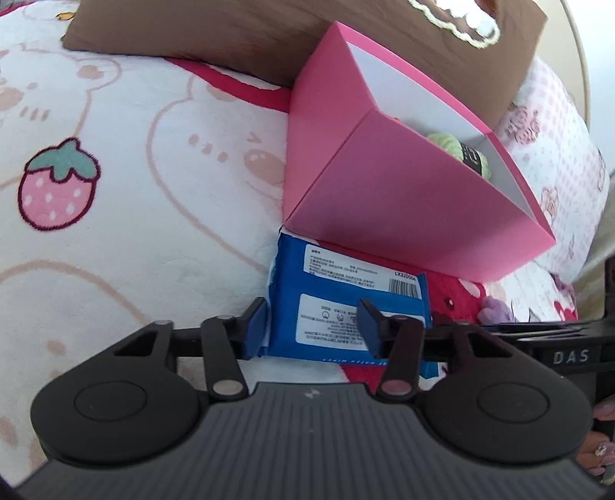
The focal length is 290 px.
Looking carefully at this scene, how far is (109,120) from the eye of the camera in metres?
0.17

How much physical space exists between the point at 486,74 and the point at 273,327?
41.8cm

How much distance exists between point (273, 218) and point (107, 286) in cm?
12.0

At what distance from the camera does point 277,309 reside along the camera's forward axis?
14.8 centimetres

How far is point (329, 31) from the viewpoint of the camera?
23.4 cm

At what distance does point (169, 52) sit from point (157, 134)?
0.13 m

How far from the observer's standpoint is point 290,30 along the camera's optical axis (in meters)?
0.25

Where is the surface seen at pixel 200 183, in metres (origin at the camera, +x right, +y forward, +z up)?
(-0.075, 0.183, 0.037)

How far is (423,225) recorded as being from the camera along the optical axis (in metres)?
0.20

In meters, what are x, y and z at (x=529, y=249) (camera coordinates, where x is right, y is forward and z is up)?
(0.230, 0.236, -0.013)

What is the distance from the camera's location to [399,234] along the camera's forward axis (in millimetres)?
204

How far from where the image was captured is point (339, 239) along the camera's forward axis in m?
0.21

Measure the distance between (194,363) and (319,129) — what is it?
0.16m

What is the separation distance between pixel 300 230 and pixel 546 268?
2.003ft

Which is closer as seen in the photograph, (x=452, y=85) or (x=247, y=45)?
(x=247, y=45)

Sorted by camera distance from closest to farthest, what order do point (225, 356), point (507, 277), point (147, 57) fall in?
point (225, 356) → point (147, 57) → point (507, 277)

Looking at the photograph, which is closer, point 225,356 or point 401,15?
point 225,356

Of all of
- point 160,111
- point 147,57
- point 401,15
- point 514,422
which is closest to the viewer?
point 514,422

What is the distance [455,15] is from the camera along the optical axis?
25.1 cm

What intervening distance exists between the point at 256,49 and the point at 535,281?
0.58m

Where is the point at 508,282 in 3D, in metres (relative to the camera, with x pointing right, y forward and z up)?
(0.290, 0.344, -0.066)

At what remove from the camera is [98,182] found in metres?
0.14

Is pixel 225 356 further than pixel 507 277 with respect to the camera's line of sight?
No
